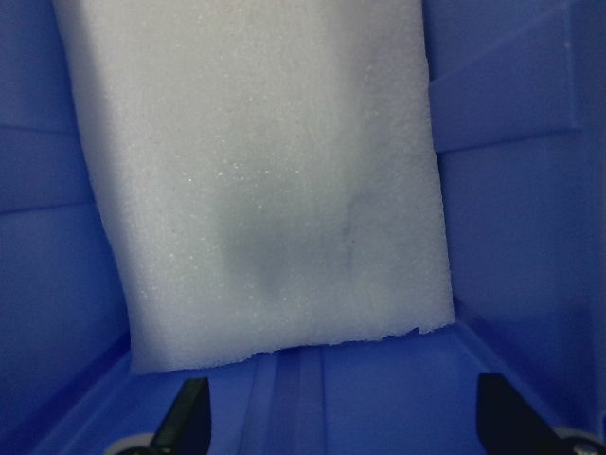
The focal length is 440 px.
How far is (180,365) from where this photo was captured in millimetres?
222

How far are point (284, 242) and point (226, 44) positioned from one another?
97 mm

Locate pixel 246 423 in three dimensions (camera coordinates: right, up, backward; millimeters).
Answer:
(-23, -76, -172)

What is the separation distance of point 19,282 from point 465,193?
0.18 metres

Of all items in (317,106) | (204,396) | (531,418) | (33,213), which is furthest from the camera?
(317,106)

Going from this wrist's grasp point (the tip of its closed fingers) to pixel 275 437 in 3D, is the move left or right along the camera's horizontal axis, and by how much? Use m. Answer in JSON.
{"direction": "left", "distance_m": 0.024}

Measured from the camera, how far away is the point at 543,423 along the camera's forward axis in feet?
0.37

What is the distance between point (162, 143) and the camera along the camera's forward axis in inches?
8.26

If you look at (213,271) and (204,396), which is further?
(213,271)

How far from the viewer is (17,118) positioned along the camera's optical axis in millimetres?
170

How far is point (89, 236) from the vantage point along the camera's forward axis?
0.681ft

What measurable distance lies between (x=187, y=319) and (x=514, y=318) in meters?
0.15

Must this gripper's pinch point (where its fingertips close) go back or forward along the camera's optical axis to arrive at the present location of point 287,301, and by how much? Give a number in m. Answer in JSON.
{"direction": "forward", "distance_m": 0.058}

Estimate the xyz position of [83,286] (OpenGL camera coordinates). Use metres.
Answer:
(-0.100, -0.026, -0.198)

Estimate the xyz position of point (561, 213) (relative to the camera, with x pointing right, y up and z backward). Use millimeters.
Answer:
(70, 4, -121)

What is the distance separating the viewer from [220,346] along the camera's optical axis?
0.22 m

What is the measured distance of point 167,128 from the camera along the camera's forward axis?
20.9 cm

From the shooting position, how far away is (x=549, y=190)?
0.408 feet

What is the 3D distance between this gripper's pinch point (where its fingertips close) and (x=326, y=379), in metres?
0.04

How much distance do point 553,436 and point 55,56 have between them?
239mm

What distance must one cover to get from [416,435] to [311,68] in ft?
0.53

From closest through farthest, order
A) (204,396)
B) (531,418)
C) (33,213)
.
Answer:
(531,418) < (204,396) < (33,213)

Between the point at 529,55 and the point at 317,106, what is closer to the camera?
the point at 529,55

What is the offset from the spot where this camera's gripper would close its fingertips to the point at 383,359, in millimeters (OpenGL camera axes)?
(24, -4, -46)

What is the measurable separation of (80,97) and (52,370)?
0.405ft

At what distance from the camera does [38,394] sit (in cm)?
16.2
